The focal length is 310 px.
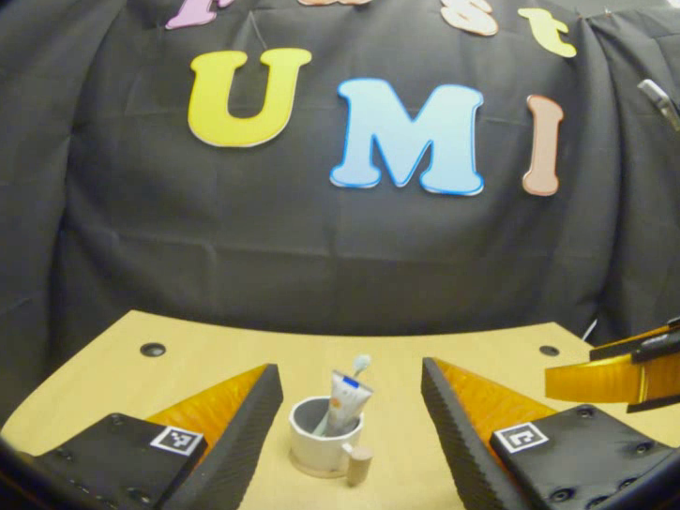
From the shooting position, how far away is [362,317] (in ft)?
2.667

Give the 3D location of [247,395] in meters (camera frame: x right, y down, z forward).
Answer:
(-0.042, 0.073, 0.118)

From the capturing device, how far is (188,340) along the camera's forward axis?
59.6 cm

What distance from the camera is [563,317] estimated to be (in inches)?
33.09

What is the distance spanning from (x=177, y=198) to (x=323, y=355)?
0.594 meters

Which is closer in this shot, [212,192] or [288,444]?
[288,444]

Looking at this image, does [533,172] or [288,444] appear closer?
[288,444]

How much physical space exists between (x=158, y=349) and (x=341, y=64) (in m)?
0.925

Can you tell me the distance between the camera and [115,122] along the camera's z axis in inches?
25.99

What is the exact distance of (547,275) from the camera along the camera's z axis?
80.1cm

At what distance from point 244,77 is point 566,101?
1052 mm

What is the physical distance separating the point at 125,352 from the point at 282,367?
1.157 feet

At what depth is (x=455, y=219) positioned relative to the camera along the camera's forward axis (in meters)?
0.763

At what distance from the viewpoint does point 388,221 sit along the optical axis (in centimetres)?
76.1

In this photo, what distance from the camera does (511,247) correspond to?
2.548 feet

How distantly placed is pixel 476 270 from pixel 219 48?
3.511 ft

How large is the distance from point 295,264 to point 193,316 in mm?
365

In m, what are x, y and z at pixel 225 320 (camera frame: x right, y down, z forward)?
(-0.328, 0.217, 0.802)

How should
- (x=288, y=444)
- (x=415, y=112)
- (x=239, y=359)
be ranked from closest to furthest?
(x=288, y=444) → (x=239, y=359) → (x=415, y=112)

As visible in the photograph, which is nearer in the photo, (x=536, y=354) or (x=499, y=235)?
(x=536, y=354)

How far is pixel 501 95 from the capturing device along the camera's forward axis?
2.231 ft

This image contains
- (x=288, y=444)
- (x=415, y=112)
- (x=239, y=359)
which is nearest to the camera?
(x=288, y=444)

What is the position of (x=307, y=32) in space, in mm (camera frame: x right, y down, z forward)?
(-105, -724, 636)
